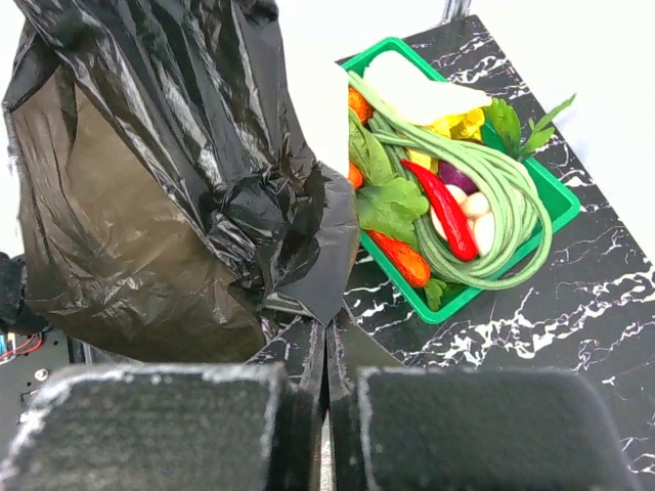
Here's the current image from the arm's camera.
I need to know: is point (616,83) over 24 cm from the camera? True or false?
True.
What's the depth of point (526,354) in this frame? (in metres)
0.489
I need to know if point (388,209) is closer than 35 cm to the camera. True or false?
False.
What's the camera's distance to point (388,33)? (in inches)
28.2
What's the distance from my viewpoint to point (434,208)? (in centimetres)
49.9
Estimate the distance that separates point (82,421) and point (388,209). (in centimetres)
48.4
